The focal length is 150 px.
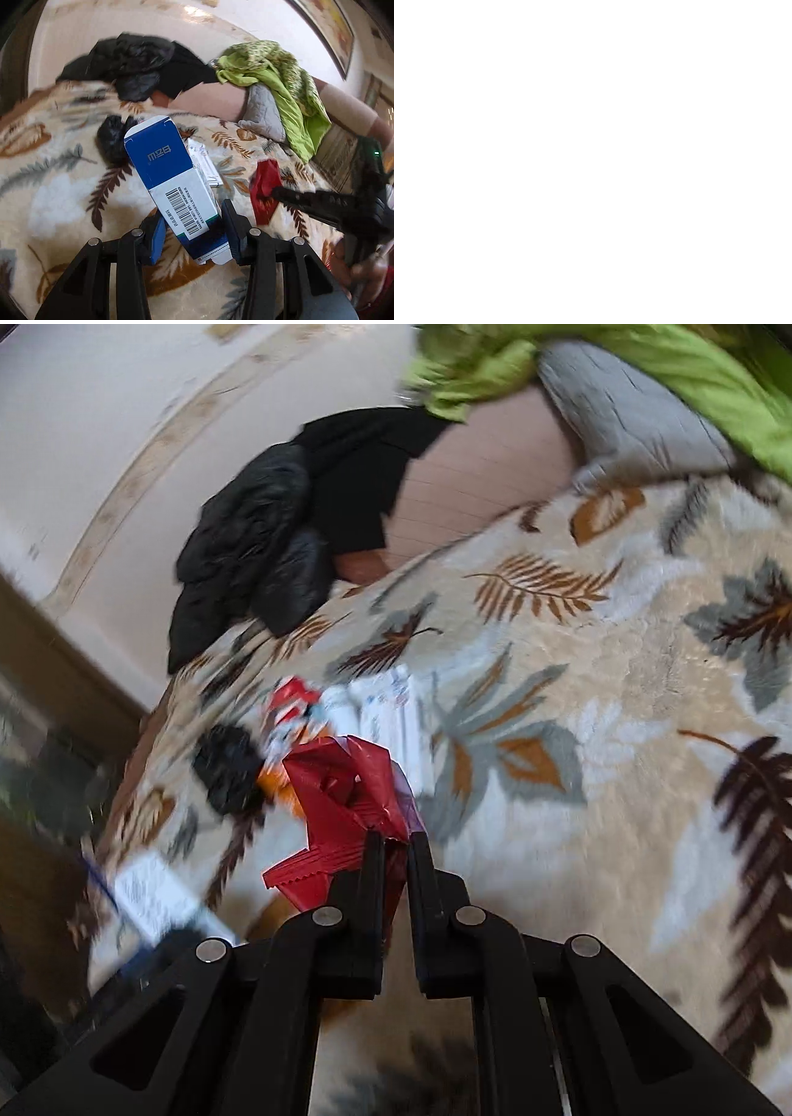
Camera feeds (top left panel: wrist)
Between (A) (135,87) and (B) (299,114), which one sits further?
(B) (299,114)

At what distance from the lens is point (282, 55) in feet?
2.032

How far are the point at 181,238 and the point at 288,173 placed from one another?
1.600 feet

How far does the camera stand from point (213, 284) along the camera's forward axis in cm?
13.2

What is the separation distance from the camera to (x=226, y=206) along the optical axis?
0.352ft

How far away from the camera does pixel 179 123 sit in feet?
1.568

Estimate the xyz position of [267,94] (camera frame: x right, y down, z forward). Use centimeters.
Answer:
(37.8, -36.5, 67.4)

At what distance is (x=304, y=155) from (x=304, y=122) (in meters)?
0.273

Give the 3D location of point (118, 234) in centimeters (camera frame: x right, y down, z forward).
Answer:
(-9.1, 8.3, 14.6)

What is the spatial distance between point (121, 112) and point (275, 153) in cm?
58.7

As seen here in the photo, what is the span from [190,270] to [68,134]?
34.8cm

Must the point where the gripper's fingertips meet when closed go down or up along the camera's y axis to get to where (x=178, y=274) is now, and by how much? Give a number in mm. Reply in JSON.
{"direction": "down", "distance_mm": 87}

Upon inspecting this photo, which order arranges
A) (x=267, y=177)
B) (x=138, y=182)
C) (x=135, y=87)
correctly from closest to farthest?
1. (x=267, y=177)
2. (x=138, y=182)
3. (x=135, y=87)

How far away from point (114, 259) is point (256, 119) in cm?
71.9

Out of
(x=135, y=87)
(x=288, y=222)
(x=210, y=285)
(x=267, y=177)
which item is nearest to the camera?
(x=210, y=285)

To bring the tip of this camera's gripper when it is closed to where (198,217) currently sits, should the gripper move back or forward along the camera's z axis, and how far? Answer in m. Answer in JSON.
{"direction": "back", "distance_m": 0.032}

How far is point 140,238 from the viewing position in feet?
0.237

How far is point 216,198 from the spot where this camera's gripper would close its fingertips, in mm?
136

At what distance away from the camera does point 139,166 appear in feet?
0.282

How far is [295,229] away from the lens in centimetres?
24.2

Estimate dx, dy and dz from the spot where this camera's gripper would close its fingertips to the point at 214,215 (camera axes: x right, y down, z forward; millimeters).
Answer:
(13, 2, -29)

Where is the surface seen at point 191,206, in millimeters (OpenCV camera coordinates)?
(-3, 28, 96)

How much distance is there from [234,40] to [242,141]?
2.492ft

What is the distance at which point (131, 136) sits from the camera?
8.2cm

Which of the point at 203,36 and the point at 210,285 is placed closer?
the point at 210,285

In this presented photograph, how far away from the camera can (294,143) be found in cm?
64.7

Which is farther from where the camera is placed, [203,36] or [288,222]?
[203,36]
